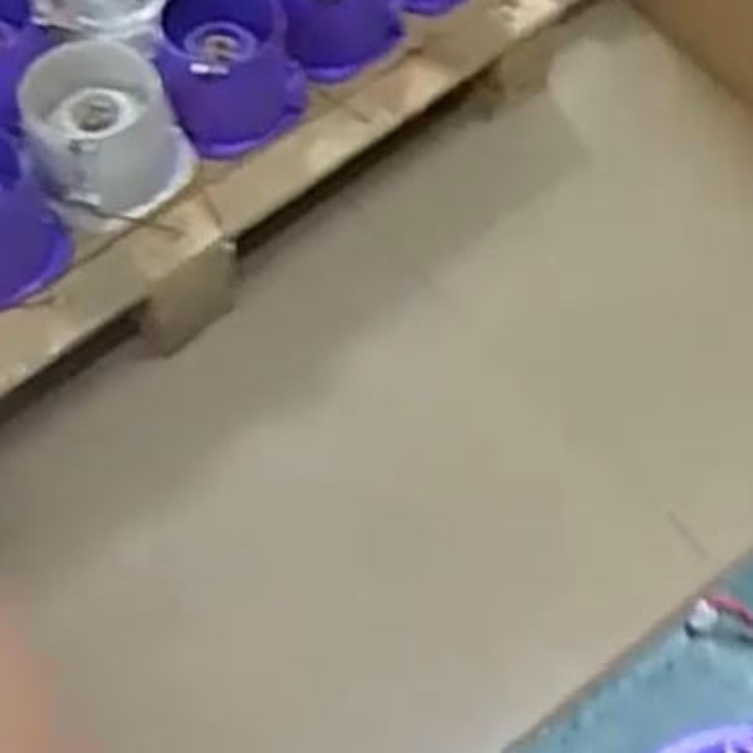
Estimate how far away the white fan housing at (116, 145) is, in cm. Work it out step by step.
Edge pixels: (60, 44), (146, 216)
Real size ≈ 17.3 cm
Apparent size = sqrt((146 - 60)^2 + (216 - 44)^2) = 192 px
Focal length ≈ 1340 px
Distance from the camera = focal length * real size / apparent size = 1340 * 17.3 / 192 = 120.7 cm
